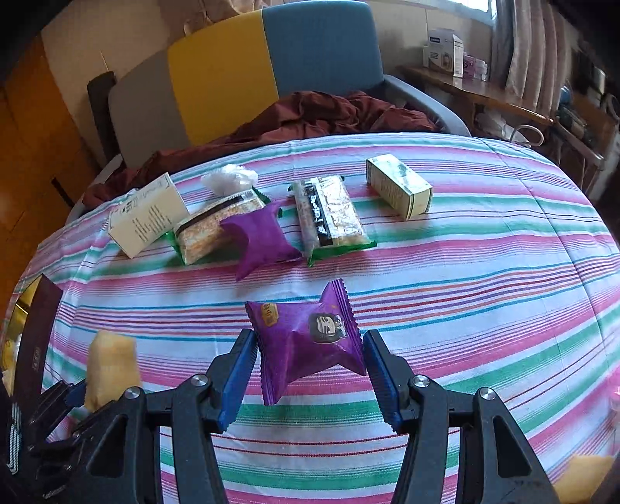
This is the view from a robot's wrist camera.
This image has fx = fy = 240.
Question: What's the spatial distance between point (x=106, y=262) and point (x=498, y=161)? [centimeters]
Answer: About 59.1 centimeters apart.

Question: Point (x=188, y=165) or point (x=474, y=352): which one is nearer the camera?
Answer: Point (x=474, y=352) is closer to the camera.

Question: how far apart point (x=188, y=165) and point (x=301, y=171)
[centimeters]
Answer: About 22.9 centimeters apart.

Question: Distance of point (x=301, y=171) from camera < 10 centimeters? (yes/no)
Answer: No.

